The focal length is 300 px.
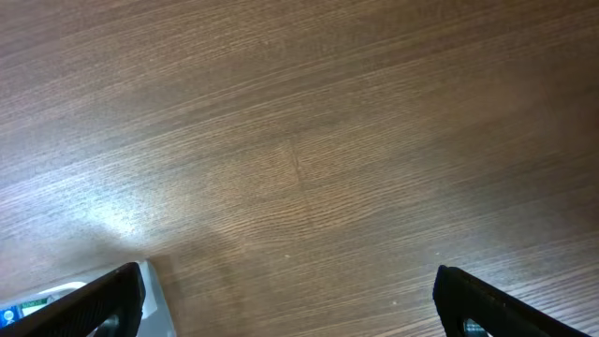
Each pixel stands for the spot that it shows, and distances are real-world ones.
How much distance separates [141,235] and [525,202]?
402 millimetres

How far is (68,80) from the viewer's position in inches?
12.91

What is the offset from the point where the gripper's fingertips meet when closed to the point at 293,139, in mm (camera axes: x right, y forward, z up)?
(-3, 224, 64)

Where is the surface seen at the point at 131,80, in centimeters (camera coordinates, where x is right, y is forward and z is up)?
(-17.8, 32.6, 9.5)

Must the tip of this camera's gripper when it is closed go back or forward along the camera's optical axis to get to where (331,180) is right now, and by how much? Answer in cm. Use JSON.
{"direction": "forward", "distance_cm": 22.2}

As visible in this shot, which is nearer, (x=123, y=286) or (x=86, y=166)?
(x=123, y=286)

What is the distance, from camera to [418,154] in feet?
1.031

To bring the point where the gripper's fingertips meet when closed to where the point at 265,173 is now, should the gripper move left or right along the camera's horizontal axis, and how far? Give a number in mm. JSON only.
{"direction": "left", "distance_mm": 32}

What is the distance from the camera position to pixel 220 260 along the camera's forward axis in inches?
12.53

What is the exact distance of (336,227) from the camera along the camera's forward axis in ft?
1.035

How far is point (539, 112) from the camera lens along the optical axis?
311 mm

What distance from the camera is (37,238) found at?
324 mm

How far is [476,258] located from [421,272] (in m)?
0.059

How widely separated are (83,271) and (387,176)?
338 mm

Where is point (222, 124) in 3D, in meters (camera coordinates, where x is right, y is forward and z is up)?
(-0.078, 0.321, 0.045)

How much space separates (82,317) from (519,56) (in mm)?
402

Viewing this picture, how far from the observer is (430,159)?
314mm

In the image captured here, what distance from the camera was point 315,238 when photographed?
0.316 metres

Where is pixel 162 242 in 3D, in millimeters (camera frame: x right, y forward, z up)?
(-142, 320, -80)

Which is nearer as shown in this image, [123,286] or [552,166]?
[123,286]

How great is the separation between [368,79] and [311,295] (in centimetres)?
23.3

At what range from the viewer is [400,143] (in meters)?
0.315

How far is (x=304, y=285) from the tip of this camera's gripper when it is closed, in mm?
237

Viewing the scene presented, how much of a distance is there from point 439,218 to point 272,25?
0.877 ft
